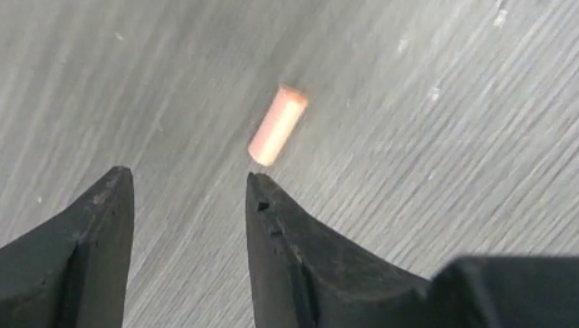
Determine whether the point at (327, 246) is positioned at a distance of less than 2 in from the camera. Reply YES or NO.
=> NO
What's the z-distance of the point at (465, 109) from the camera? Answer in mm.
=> 218 mm
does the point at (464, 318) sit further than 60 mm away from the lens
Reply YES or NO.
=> NO
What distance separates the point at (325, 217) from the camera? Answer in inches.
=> 9.4 in
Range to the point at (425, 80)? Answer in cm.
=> 21.5 cm
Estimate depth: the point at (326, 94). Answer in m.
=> 0.220 m
